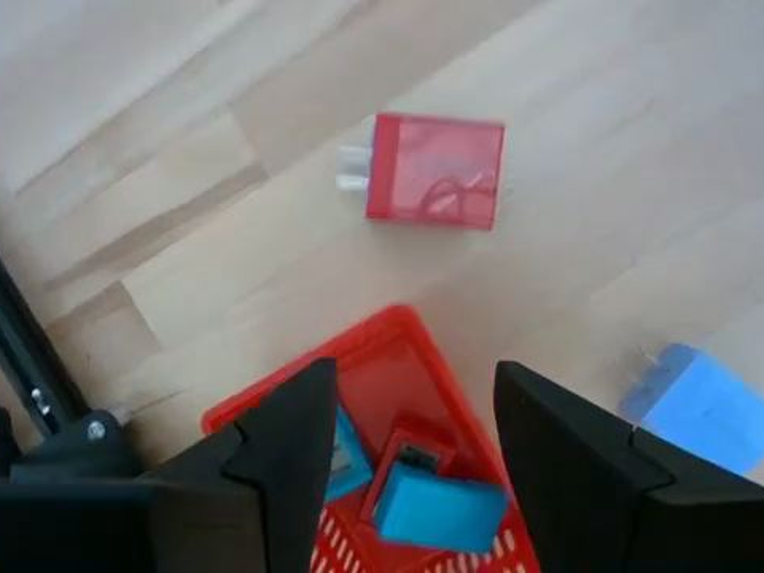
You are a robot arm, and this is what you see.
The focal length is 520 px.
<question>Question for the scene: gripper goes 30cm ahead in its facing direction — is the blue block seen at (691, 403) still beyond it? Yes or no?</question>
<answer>No</answer>
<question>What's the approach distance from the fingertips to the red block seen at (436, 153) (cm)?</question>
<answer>About 13.0cm, forward only.</answer>
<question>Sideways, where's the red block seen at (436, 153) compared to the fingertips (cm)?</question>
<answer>2.0cm right or so.</answer>
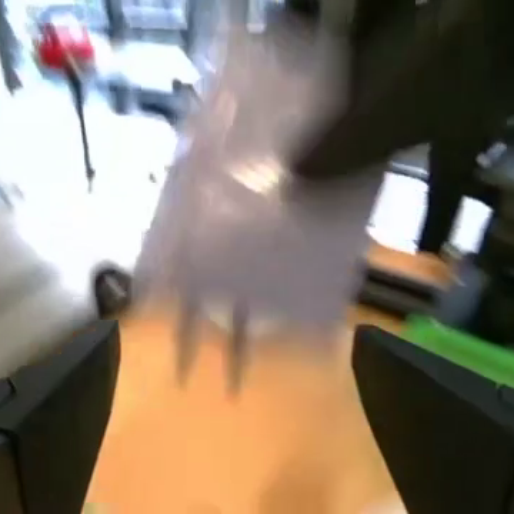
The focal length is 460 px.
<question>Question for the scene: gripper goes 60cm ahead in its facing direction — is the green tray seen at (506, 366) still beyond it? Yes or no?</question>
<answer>No</answer>
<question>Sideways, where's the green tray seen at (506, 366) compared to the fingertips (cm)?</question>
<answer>27.6cm right or so.</answer>
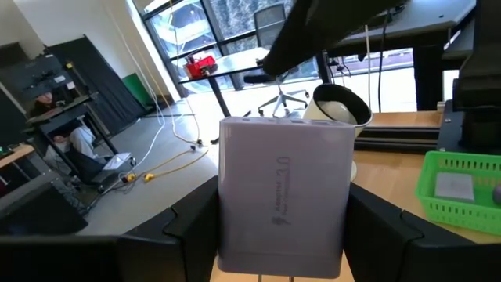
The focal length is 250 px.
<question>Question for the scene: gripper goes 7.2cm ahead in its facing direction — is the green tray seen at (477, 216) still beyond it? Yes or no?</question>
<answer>Yes</answer>
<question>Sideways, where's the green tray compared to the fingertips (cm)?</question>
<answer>27.8cm right or so.</answer>
